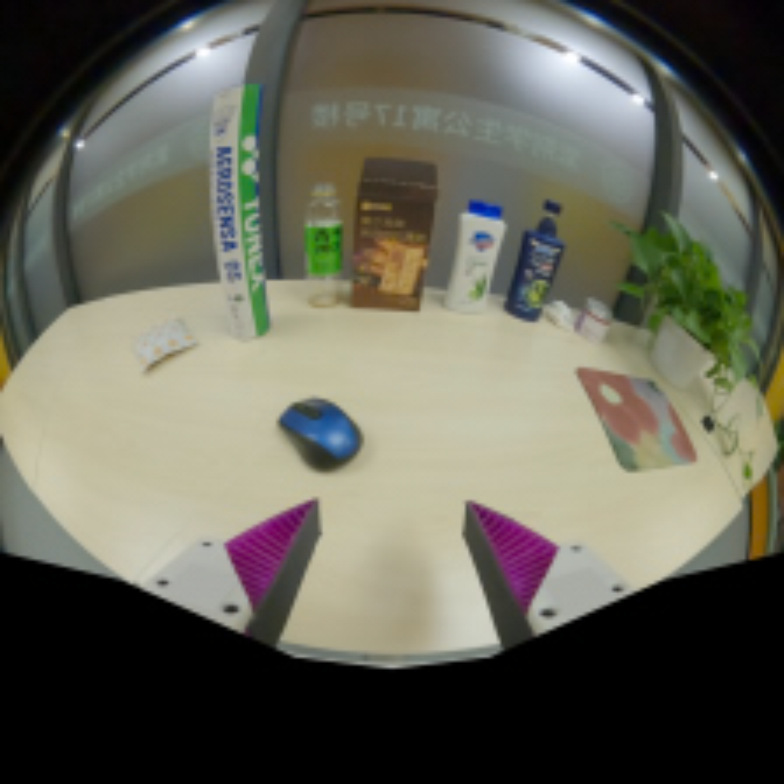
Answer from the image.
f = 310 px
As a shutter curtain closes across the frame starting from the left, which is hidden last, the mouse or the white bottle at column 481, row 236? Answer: the white bottle
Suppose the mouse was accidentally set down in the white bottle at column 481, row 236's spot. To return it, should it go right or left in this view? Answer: left
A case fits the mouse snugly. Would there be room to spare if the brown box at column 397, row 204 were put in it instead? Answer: no
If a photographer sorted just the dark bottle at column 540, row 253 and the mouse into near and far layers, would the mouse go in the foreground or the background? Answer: the foreground
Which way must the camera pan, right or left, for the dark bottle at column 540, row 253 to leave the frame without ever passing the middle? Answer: left
